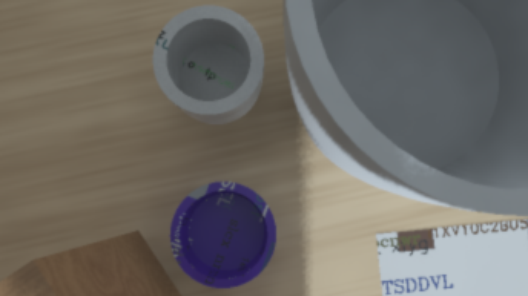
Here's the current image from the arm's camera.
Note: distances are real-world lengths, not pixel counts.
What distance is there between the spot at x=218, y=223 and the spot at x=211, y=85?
around 0.05 meters
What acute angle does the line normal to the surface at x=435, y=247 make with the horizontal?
around 90 deg
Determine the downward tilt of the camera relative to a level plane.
around 85 deg
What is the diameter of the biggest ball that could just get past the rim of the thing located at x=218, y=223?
around 0.03 meters
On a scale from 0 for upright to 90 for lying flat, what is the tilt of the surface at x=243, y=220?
around 90 deg
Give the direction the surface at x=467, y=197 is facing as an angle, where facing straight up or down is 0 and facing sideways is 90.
around 1 deg
